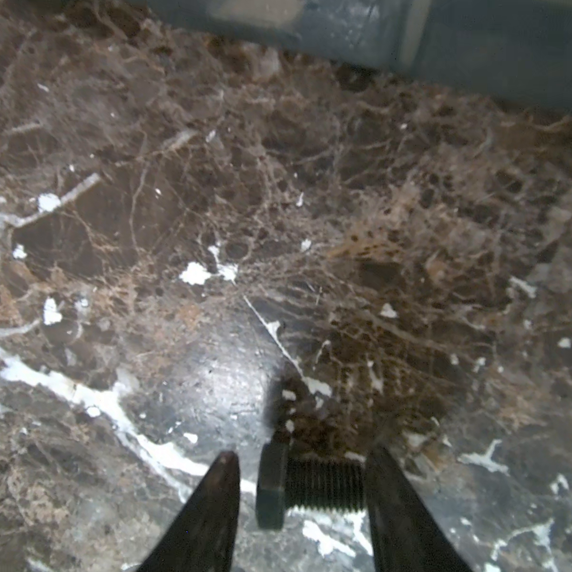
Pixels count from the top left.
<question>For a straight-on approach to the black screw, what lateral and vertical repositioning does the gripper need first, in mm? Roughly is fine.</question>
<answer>right 2 millimeters / down 9 millimeters</answer>
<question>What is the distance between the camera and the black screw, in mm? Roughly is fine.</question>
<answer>100 millimeters</answer>
